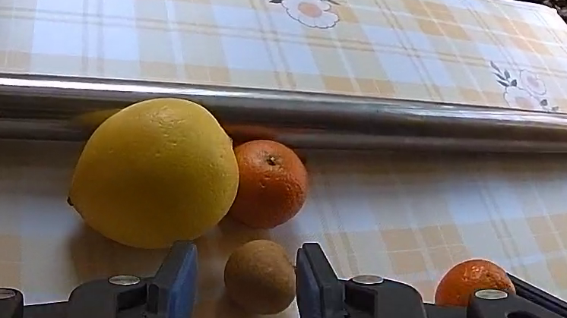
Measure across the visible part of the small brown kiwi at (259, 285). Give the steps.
Actual size ≈ 2.9 cm
Edges: (259, 240), (259, 314)
Apparent size = 314 - 240 = 74 px
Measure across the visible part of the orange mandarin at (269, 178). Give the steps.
Actual size ≈ 3.6 cm
Edges: (266, 228), (273, 141)
Apparent size = sqrt((273 - 266)^2 + (228 - 141)^2) = 87 px
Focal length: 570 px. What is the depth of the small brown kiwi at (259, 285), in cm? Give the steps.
Depth = focal length * actual size / apparent size = 570 * 2.9 / 74 = 22.3 cm
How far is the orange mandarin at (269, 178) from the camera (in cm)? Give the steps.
Depth = focal length * actual size / apparent size = 570 * 3.6 / 87 = 23.6 cm
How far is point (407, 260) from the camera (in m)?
0.26
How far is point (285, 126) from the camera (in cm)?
26.2
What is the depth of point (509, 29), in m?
0.46
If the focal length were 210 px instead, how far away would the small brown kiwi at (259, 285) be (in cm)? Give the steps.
Depth = focal length * actual size / apparent size = 210 * 2.9 / 74 = 8.2 cm
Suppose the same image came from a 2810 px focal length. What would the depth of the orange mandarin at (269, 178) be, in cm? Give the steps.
Depth = focal length * actual size / apparent size = 2810 * 3.6 / 87 = 116.3 cm
